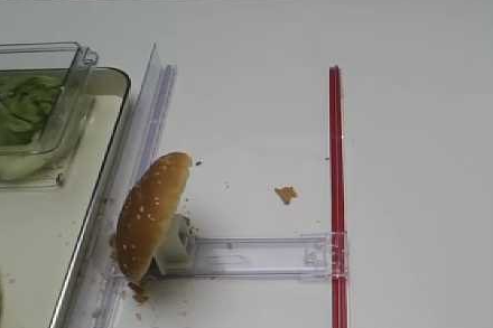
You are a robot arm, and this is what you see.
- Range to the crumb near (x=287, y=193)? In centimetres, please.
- 44.8 centimetres.
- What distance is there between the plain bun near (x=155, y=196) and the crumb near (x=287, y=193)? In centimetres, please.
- 13.3 centimetres.
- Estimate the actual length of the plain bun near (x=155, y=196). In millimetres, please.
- 85 millimetres.
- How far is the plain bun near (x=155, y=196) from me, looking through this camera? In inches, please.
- 13.3 inches.
